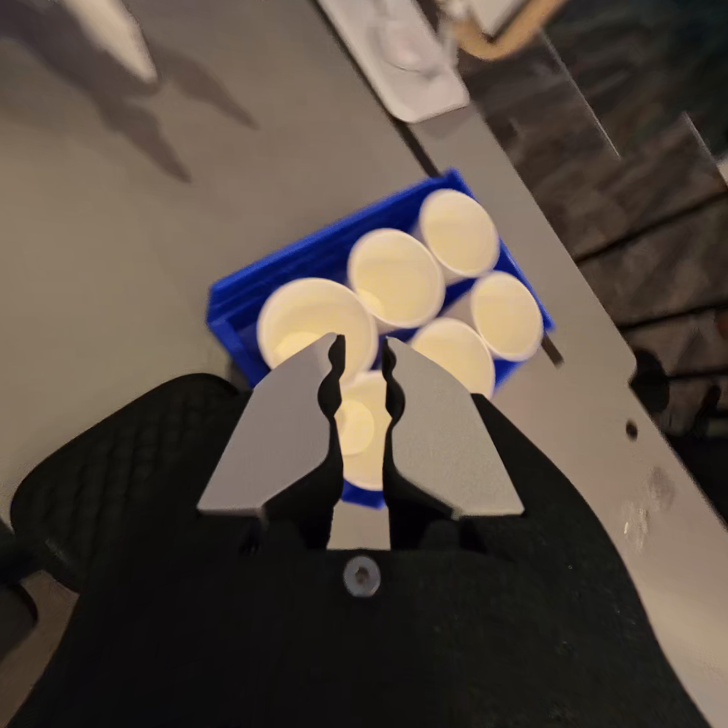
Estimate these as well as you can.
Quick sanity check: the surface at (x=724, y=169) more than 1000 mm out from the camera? yes
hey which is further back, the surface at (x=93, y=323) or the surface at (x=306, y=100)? the surface at (x=306, y=100)
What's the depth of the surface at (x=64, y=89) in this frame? ~296 mm
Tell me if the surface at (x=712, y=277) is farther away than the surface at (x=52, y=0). yes
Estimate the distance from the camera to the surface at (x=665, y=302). ~1937 mm
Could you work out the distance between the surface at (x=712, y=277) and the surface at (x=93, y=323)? ~3452 mm
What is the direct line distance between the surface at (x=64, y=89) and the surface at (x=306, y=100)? ~248 mm
